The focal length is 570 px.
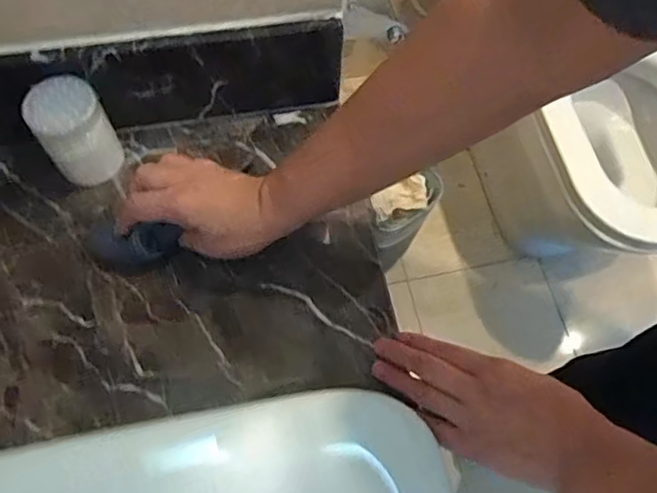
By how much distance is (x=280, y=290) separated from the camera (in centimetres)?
49.8

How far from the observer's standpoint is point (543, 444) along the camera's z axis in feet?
1.22

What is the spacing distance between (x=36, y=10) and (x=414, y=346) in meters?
0.39

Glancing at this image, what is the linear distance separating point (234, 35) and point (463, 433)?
1.211 ft

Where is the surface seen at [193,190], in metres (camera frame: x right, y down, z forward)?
(-0.107, -0.045, 0.457)

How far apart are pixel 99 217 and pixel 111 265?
0.05 meters

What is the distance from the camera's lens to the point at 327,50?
1.716 feet

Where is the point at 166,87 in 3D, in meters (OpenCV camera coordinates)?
(-0.147, -0.145, 0.522)

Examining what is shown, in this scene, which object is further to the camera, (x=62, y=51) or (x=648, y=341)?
(x=648, y=341)

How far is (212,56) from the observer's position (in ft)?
1.64

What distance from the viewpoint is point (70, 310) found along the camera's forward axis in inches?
18.95

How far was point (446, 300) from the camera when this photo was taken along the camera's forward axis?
3.970 ft

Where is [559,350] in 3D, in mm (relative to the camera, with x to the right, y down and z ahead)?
(481, 217, 1182)

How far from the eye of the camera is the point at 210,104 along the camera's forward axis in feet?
1.82

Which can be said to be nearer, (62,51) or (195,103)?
(62,51)

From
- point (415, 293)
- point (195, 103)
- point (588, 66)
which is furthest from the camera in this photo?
point (415, 293)

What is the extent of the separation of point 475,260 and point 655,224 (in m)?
0.44

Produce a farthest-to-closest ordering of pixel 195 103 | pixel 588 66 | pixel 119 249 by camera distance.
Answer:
1. pixel 195 103
2. pixel 119 249
3. pixel 588 66

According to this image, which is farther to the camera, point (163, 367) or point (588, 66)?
point (163, 367)

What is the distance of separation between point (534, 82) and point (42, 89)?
385 mm

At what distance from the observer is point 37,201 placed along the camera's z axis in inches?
20.75

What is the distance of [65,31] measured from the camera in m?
0.46

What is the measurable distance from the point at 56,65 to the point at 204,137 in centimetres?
13.9
